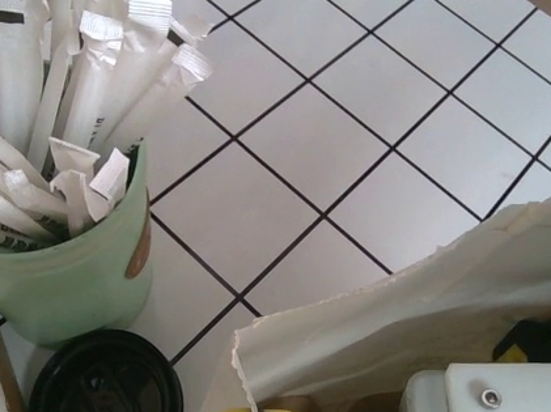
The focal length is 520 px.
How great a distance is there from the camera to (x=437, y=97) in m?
0.512

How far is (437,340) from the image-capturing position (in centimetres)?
18.1

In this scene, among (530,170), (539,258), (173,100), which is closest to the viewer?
(539,258)

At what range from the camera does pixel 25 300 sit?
24.4cm

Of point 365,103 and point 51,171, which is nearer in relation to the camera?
point 51,171

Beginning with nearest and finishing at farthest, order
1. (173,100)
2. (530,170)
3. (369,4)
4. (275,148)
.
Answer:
(173,100)
(275,148)
(530,170)
(369,4)

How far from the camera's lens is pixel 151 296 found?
36.0 cm

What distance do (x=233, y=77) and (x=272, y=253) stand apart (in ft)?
0.569

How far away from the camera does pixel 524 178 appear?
0.482m

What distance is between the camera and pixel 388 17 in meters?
0.554

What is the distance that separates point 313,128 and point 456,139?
5.34 inches

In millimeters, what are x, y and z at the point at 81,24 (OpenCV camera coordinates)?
(-65, -61, 174)

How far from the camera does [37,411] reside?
0.939 feet

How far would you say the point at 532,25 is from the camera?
0.593 m

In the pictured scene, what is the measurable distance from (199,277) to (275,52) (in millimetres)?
239

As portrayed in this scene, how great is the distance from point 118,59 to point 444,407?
0.159 m

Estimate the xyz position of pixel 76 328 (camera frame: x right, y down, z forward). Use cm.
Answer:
(-11.8, 7.3, 29.6)

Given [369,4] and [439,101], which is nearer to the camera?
[439,101]

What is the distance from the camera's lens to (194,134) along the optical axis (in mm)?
436

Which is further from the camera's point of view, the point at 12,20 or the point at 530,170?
the point at 530,170

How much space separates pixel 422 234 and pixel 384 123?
0.370 ft

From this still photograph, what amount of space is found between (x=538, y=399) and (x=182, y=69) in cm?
15.6

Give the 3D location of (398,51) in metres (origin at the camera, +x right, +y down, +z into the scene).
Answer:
(0.121, -0.152, 0.532)
